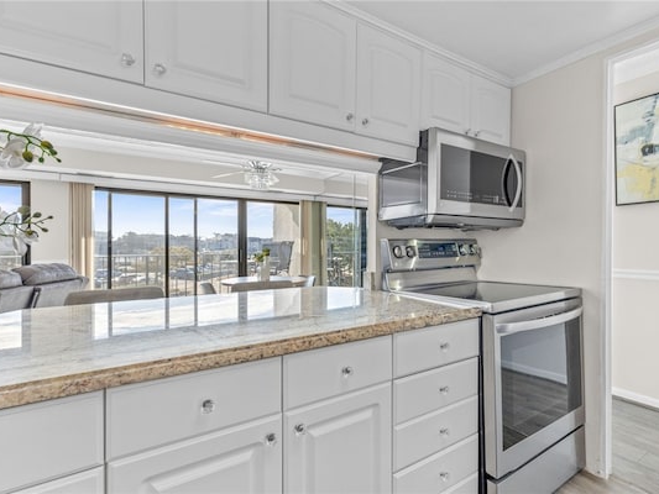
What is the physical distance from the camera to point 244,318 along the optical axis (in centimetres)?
131

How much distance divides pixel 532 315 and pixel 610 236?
2.18ft

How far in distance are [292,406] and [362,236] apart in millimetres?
1393

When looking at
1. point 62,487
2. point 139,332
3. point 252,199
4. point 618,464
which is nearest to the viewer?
point 62,487

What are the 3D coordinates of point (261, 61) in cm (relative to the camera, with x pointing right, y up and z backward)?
(-25, 68, -135)

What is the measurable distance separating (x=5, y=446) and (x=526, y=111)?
262 centimetres

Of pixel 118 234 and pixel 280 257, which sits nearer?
pixel 118 234

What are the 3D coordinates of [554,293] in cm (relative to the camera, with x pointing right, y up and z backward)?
(112, -23, -179)

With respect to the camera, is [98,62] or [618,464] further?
[618,464]

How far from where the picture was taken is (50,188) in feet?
16.9

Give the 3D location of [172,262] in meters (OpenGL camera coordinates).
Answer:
(-2.49, -0.25, -5.89)

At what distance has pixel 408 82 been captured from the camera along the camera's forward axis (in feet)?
5.78

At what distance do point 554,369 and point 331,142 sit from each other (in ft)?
5.01

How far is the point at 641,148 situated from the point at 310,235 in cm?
515

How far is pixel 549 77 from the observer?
2.07 metres

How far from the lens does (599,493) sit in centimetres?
170

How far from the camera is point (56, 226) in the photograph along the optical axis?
517 centimetres

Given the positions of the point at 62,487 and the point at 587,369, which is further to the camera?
the point at 587,369

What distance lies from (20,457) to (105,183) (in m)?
5.51

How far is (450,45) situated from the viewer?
1.85 m

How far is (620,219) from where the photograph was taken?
2694mm

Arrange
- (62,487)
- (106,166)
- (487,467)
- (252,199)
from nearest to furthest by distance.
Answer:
(62,487), (487,467), (106,166), (252,199)

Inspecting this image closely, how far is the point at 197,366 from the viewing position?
0.88 m
